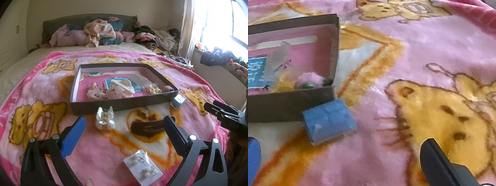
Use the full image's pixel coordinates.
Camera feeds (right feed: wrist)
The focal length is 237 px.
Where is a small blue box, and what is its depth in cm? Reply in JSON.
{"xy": [329, 121], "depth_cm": 20.6}
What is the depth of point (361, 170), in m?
0.182
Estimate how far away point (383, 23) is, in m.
0.442
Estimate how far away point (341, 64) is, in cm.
32.7
